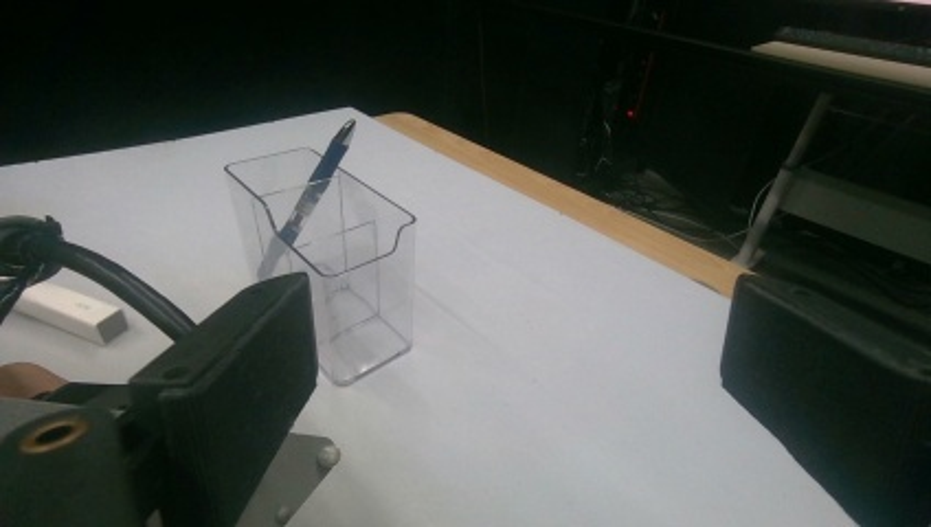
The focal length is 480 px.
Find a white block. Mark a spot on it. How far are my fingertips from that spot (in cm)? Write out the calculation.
Where the fingertips would meet: pixel (503, 291), depth ≈ 11.2 cm
White block: pixel (71, 308), depth ≈ 30.1 cm
Forward = object depth - fingertip depth = 30.1 - 11.2 = 18.9 cm
Right of the fingertips ≈ -25.9 cm
Down from the fingertips ≈ 2.2 cm
Distance = √(forward² + right² + down²) = √(18.9² + (-25.9)² + 2.2²) = 32.1 cm
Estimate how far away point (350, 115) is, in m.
0.703
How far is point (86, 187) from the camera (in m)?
0.469
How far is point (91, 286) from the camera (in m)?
0.352
